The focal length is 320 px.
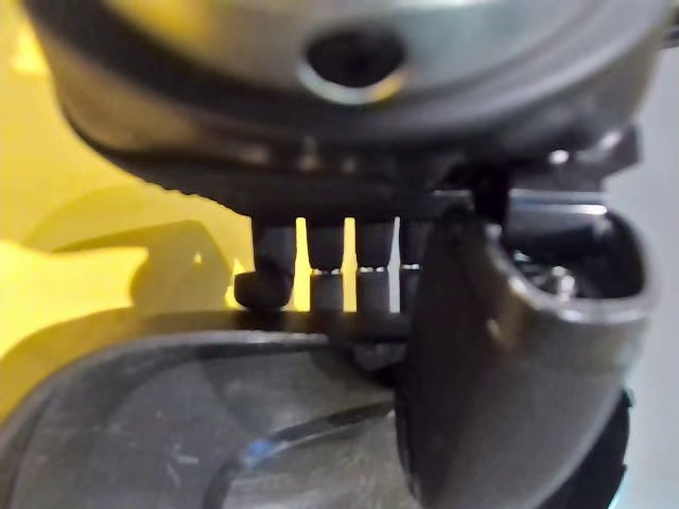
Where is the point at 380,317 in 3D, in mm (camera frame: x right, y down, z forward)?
(8, 14, 97)

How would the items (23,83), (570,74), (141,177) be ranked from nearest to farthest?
(570,74) < (141,177) < (23,83)

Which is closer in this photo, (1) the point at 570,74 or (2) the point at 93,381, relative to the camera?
(1) the point at 570,74

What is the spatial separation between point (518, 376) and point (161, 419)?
0.297 feet

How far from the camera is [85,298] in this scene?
0.331ft

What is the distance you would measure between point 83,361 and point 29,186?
5.4 cm

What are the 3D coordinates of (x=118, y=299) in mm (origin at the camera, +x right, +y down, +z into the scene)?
(-81, 10, 110)

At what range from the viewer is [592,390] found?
0.043m

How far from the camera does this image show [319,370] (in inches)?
3.53

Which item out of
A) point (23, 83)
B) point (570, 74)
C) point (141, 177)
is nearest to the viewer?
point (570, 74)

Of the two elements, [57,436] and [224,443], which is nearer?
[57,436]

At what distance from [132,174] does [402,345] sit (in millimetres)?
75

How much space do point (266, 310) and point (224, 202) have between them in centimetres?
3.7

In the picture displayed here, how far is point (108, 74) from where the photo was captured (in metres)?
0.043

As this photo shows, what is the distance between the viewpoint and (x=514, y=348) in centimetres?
4.5

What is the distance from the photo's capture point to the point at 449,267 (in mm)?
56

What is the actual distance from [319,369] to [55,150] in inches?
4.04

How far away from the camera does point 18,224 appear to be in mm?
86

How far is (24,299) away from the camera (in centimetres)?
8.7

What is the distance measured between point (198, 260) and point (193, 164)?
0.093 m

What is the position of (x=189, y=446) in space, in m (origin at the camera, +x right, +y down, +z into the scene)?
(-0.050, 0.053, 0.096)

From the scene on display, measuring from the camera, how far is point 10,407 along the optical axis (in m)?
0.070

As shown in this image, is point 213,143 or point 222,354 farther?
point 222,354
